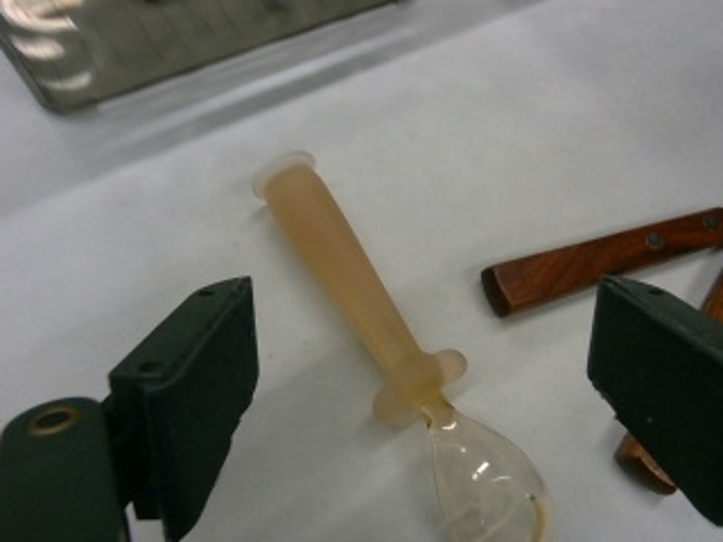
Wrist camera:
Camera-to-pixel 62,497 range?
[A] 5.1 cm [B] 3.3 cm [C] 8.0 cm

A

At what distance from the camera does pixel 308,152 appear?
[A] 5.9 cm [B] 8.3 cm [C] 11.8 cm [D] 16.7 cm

D

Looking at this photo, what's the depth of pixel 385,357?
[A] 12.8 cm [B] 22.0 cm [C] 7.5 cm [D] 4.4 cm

A

